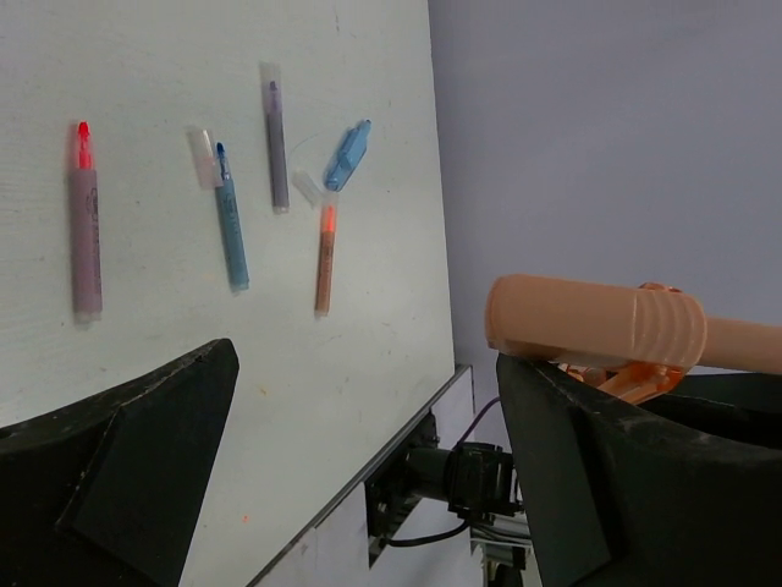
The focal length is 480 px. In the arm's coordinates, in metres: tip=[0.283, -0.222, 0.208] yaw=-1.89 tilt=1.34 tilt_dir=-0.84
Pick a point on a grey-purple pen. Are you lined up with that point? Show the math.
Grey-purple pen: pixel (270, 72)
Where the gripper would land if lowered vertically: (364, 352)
Offset right in the image ≈ 0.157 m (as if seen from straight overhead; perspective puts the point's pixel left of the landing spot)
Offset up in the image ≈ 0.230 m
Image right, in the arm's axes = (cos(yaw), sin(yaw)) = (cos(-1.89), sin(-1.89)) = (-0.314, -0.949)
Image up, in the arm's axes = (-sin(yaw), cos(yaw)) = (0.949, -0.314)
Move = offset right * image right + offset up * image up = 0.157 * (-0.314, -0.949) + 0.230 * (0.949, -0.314) = (0.169, -0.221) m
Target = tip + move = (0.283, -0.222) + (0.169, -0.221) = (0.452, -0.443) m
Length of the move = sqrt(0.169^2 + (-0.221)^2) = 0.278 m
Lined up (within 0.02 m)? 0.278 >= 0.02, so no
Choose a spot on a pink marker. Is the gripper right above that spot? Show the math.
Pink marker: pixel (86, 253)
Where the gripper would land if lowered vertically: (364, 352)
Offset right in the image ≈ 0.021 m (as if seen from straight overhead; perspective puts the point's pixel left of the landing spot)
Offset up in the image ≈ 0.052 m
Image right, in the arm's axes = (cos(yaw), sin(yaw)) = (cos(-1.89), sin(-1.89)) = (-0.314, -0.949)
Image up, in the arm's axes = (-sin(yaw), cos(yaw)) = (0.949, -0.314)
Move = offset right * image right + offset up * image up = 0.021 * (-0.314, -0.949) + 0.052 * (0.949, -0.314) = (0.043, -0.036) m
Target = tip + move = (0.283, -0.222) + (0.043, -0.036) = (0.326, -0.258) m
Length of the move = sqrt(0.043^2 + (-0.036)^2) = 0.056 m
Lined up (within 0.02 m)? 0.056 >= 0.02, so no
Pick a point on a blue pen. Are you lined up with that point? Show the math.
Blue pen: pixel (226, 196)
Where the gripper would land if lowered vertically: (364, 352)
Offset right in the image ≈ 0.116 m (as if seen from straight overhead; perspective puts the point's pixel left of the landing spot)
Offset up in the image ≈ 0.112 m
Image right, in the arm's axes = (cos(yaw), sin(yaw)) = (cos(-1.89), sin(-1.89)) = (-0.314, -0.949)
Image up, in the arm's axes = (-sin(yaw), cos(yaw)) = (0.949, -0.314)
Move = offset right * image right + offset up * image up = 0.116 * (-0.314, -0.949) + 0.112 * (0.949, -0.314) = (0.070, -0.145) m
Target = tip + move = (0.283, -0.222) + (0.070, -0.145) = (0.353, -0.367) m
Length of the move = sqrt(0.070^2 + (-0.145)^2) = 0.161 m
Lined up (within 0.02 m)? 0.161 >= 0.02, so no
